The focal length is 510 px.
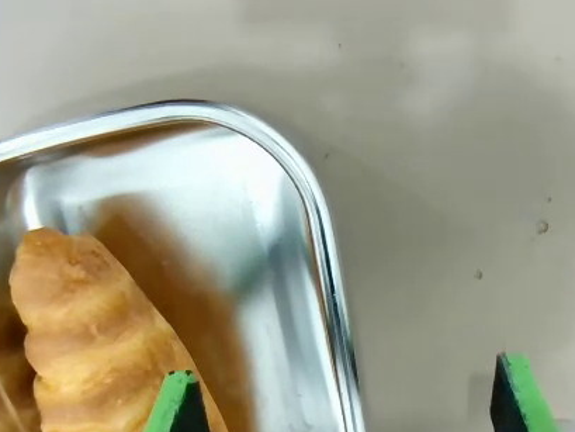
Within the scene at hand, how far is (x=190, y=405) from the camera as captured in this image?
12.3cm

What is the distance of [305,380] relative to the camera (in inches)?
7.12

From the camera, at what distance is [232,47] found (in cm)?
14.7

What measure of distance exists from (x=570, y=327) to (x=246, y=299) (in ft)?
0.381

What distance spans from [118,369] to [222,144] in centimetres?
7.4

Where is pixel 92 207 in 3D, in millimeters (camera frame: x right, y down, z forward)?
(-68, -4, 169)

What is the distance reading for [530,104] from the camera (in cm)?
14.0

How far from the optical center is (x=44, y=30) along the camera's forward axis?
152mm

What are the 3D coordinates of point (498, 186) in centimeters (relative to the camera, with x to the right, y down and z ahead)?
(6.5, -1.0, 14.9)

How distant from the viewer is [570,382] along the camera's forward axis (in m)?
0.168

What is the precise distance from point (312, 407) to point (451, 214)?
0.294 ft

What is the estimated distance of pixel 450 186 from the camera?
0.152m

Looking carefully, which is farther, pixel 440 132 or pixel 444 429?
pixel 444 429

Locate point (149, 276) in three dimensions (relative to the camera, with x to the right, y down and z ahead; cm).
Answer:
(-4.8, 2.0, 17.3)

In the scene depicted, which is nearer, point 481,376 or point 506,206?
point 506,206

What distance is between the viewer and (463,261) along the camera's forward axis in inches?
6.25

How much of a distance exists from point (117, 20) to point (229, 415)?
0.487 feet

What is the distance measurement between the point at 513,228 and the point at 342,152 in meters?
0.060

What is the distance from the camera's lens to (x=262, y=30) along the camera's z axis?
0.474 ft

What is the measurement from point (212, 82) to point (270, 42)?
21 millimetres

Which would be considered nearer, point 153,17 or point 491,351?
point 153,17
